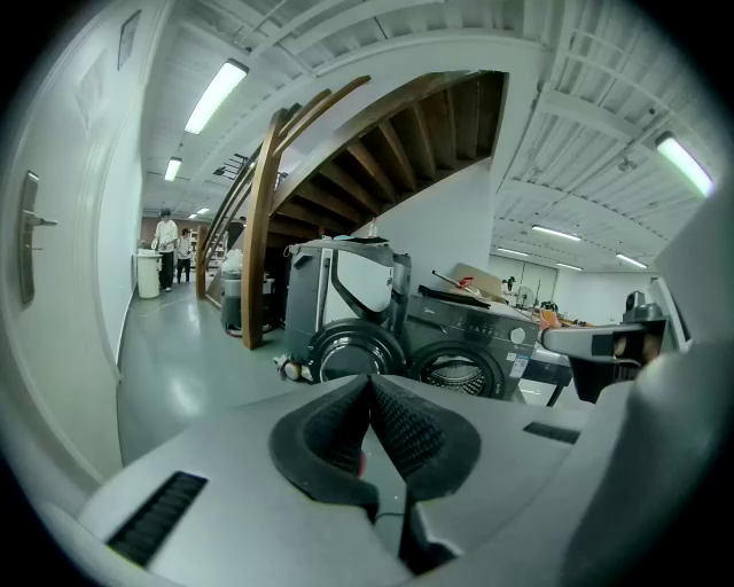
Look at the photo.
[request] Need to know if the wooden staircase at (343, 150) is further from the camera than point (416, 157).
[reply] Nope
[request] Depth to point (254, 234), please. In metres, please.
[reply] Approximately 1.386m.
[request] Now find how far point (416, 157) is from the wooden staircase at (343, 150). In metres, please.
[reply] They're about 0.944m apart.
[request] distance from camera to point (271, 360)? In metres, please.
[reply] About 1.476m.
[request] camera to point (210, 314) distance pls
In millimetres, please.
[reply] Roughly 2118mm.
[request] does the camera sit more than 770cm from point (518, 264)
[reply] Nope
